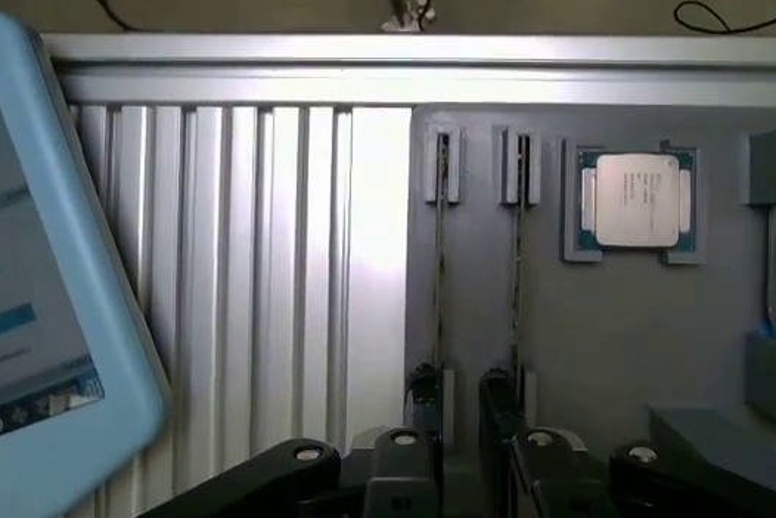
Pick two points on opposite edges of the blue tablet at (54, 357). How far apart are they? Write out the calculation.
True span: about 20.2 cm
Edge pixels: (54, 76), (54, 517)
Span in pixels = 517 - 76 = 441 px
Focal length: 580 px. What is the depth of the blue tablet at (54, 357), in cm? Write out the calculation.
Distance from the camera = focal length * true span / span in pixels = 580 * 20.2 / 441 = 26.6 cm
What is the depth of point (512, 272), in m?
0.276
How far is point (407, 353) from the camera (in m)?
0.281
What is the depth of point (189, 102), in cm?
29.4
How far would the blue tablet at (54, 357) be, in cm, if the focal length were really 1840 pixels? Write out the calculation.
Distance from the camera = focal length * true span / span in pixels = 1840 * 20.2 / 441 = 84.3 cm
